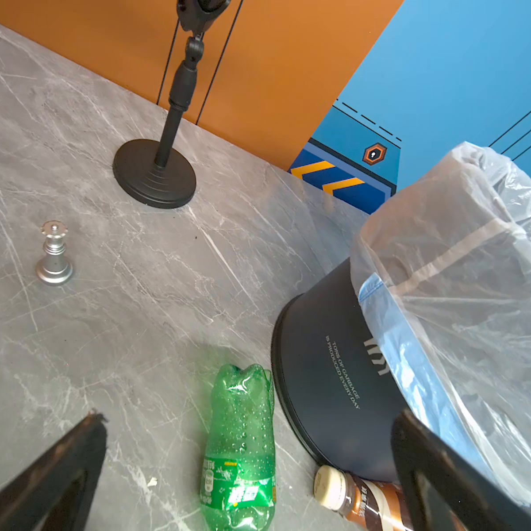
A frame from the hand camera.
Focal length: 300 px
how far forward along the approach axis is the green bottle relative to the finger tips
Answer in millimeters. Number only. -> 78
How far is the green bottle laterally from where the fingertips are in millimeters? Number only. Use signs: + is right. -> -7
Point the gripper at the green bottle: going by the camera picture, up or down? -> down
